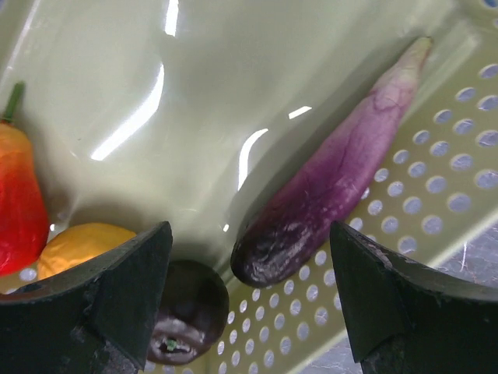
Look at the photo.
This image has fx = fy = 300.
Q: If this photo were flipped top-to-bottom, which side of the dark purple eggplant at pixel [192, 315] would the purple veggie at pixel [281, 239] be on: left or right?
A: right
Q: If the dark purple eggplant were nudged slightly to the left in the image, would the gap between it and the purple veggie in the photo shrink?
A: no
Q: If pixels are streamed from the bottom row upward, does the dark purple eggplant arrive before the purple veggie?
A: yes
